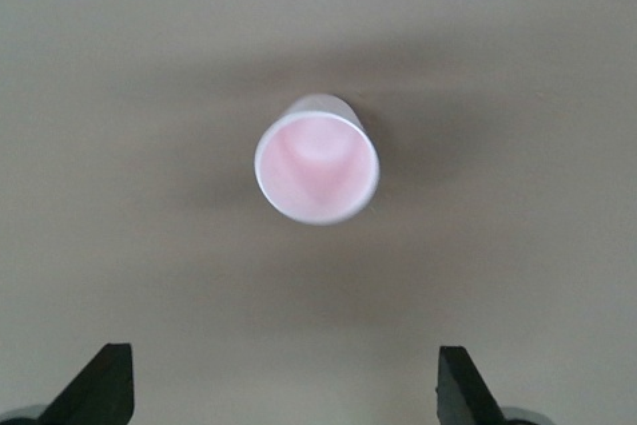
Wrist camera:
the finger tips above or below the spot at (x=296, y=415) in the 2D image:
above
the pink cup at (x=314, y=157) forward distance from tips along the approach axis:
10 inches
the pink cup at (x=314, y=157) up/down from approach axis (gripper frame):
up: 2 inches
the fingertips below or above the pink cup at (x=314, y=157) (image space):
below
